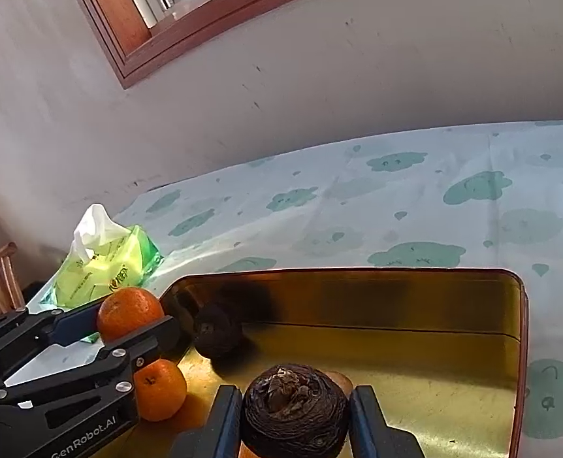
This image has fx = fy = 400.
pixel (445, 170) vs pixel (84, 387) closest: Pixel (84, 387).
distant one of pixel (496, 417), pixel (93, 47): Pixel (93, 47).
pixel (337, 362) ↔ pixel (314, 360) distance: 15 millimetres.
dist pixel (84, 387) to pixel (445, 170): 353 millimetres.
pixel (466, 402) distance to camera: 169 millimetres.
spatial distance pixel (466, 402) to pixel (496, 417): 18 millimetres.
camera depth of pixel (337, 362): 227 millimetres.
